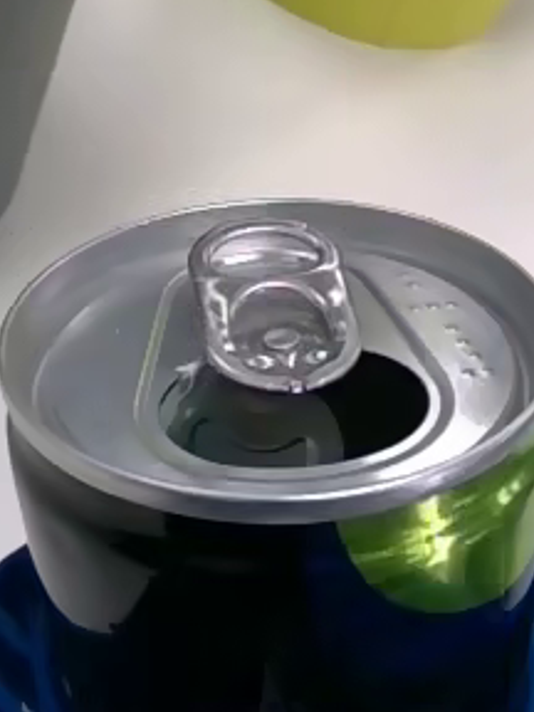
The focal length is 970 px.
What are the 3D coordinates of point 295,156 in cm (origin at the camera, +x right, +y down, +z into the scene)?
(1.1, -7.6, 36.5)

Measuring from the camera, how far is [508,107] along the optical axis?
41.9 centimetres

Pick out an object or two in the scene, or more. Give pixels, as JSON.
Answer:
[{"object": "can", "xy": [283, 525]}]

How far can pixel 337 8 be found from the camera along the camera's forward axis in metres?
0.402

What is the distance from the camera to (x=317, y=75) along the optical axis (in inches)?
15.54

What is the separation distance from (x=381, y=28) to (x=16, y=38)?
0.223 meters

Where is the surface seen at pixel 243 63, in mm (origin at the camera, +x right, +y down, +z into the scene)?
(-10, -120, 387)

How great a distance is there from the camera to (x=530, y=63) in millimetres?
444

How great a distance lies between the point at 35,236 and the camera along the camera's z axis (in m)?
0.312

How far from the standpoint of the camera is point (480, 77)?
1.395 ft

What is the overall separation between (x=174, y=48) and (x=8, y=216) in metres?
0.112

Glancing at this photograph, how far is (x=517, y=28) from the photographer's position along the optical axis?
0.457 metres

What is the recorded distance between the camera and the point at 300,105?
382 mm
